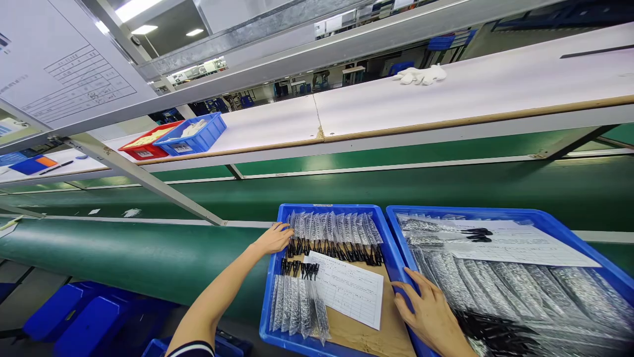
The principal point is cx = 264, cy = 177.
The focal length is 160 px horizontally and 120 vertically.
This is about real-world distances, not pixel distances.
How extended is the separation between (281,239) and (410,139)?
0.481m

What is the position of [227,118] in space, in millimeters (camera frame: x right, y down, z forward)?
(-130, -274, 543)

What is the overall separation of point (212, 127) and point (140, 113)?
0.605 feet

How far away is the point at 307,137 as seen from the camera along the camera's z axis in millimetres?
323

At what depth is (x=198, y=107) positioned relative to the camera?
643.5 centimetres

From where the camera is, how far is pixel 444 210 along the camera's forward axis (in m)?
0.531

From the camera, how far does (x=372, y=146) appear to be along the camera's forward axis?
12.02 inches

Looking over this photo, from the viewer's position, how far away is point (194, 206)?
69.5cm

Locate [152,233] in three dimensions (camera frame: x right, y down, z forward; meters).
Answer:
(-0.695, 0.458, 0.959)

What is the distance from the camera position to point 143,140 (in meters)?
0.491

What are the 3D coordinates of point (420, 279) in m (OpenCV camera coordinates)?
(0.372, 0.323, 0.370)

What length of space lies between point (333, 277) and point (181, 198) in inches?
25.57

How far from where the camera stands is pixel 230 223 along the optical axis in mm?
868

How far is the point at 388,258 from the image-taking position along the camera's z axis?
47.4 centimetres

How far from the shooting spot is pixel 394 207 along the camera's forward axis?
0.546m
